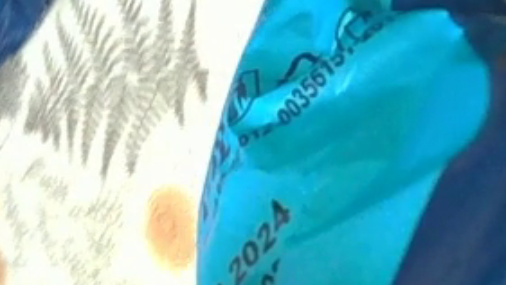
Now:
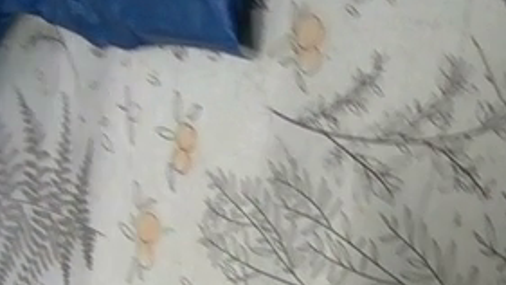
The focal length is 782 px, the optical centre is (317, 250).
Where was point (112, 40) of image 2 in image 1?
out of view
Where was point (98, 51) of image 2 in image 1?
out of view
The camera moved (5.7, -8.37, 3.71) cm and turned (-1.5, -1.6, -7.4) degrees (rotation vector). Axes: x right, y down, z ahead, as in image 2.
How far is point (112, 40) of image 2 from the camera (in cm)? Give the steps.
Match in image 1: out of view, so can't triangulate
Estimated depth: about 26.8 cm
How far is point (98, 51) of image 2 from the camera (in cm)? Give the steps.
Match in image 1: out of view, so can't triangulate
Estimated depth: about 29.3 cm
